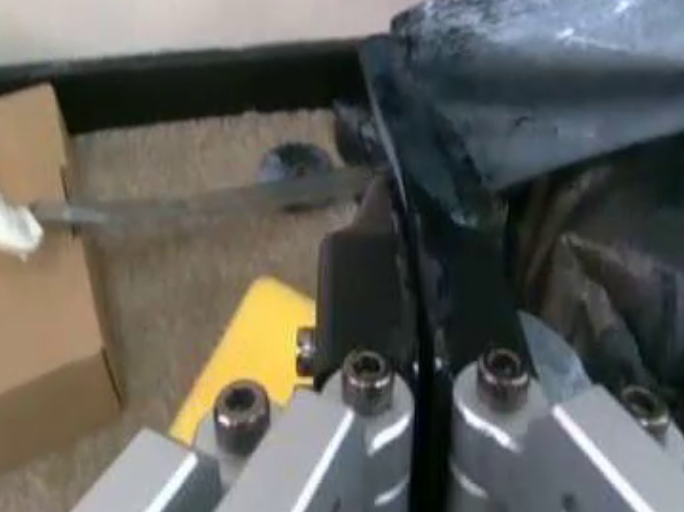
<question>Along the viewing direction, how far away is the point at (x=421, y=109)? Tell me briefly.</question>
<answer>The camera is 0.123 m from the point at (x=421, y=109).</answer>
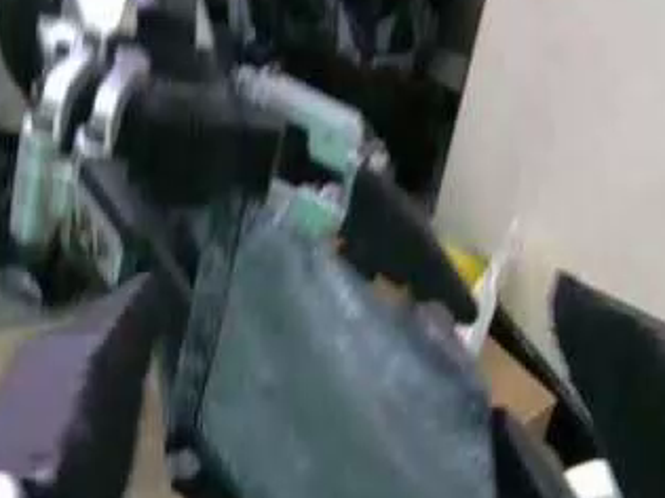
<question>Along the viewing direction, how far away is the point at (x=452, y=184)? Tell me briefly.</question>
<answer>The camera is 0.793 m from the point at (x=452, y=184).</answer>
